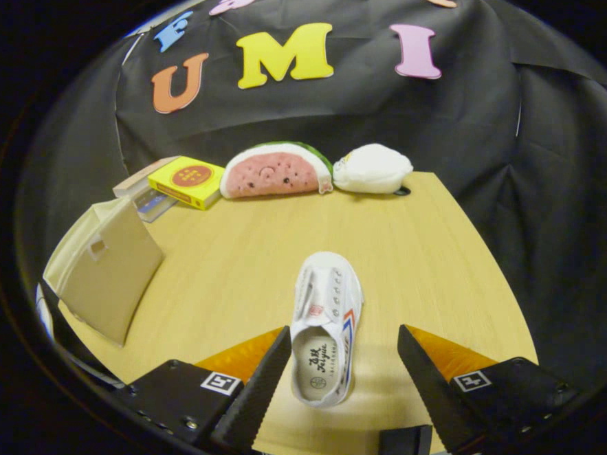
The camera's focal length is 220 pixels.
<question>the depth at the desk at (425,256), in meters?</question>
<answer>approx. 0.329 meters</answer>
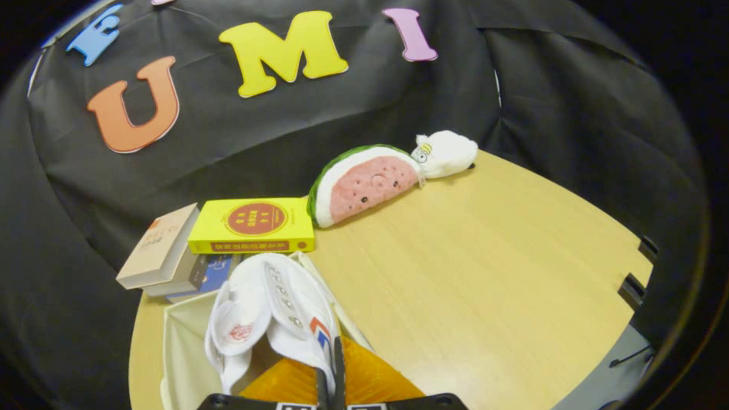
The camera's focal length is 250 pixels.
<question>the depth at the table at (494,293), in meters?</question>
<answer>approx. 0.328 meters</answer>
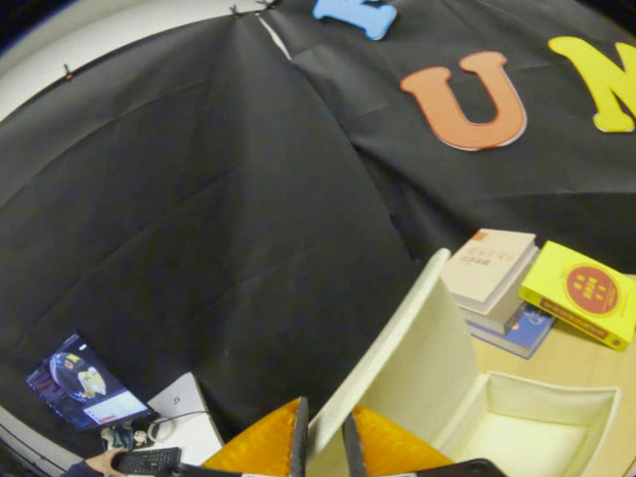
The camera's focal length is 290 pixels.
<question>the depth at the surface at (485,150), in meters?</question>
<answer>approx. 0.640 meters</answer>
